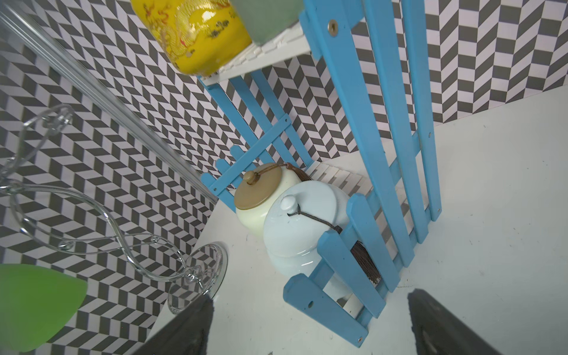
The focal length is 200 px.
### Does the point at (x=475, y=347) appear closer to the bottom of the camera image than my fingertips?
Yes.

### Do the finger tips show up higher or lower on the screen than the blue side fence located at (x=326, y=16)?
Lower.

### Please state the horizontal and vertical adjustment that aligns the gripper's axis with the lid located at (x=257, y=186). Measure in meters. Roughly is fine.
Left 0.07 meters and down 0.06 meters.

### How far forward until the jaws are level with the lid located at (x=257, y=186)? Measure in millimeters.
230 millimeters.

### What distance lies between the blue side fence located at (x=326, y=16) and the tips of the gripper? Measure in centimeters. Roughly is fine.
13 centimeters.

